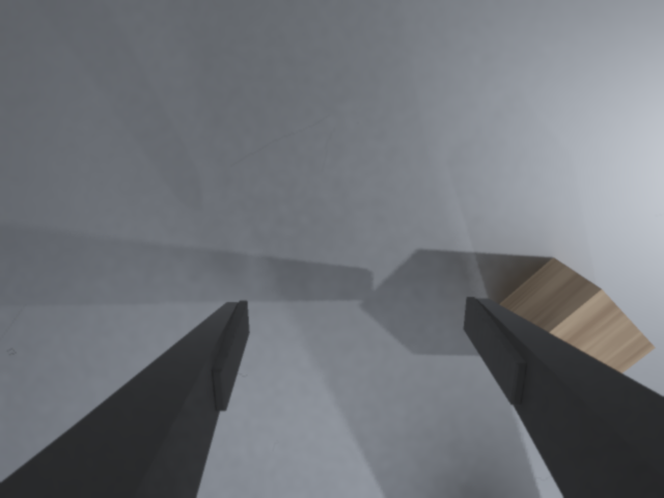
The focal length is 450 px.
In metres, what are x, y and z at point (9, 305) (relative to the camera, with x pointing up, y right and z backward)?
(-0.018, -0.102, -0.143)

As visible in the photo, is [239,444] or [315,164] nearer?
[315,164]

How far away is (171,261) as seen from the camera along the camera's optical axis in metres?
0.140

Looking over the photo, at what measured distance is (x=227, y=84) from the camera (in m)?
0.125

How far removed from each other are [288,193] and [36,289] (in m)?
0.085

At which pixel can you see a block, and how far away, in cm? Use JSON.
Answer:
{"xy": [579, 315], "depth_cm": 12.2}

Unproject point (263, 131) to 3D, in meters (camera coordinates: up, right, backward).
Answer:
(0.034, -0.020, -0.129)

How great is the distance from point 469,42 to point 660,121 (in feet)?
0.202

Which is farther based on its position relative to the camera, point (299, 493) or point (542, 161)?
point (299, 493)

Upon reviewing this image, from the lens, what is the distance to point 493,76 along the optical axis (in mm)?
126

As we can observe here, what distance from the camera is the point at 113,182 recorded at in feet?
0.434

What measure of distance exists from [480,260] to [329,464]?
9.2cm

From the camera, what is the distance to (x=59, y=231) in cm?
13.7

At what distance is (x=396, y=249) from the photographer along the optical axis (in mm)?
141

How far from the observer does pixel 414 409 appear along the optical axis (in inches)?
6.30

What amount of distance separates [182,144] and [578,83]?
114mm

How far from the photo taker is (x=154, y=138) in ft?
0.423
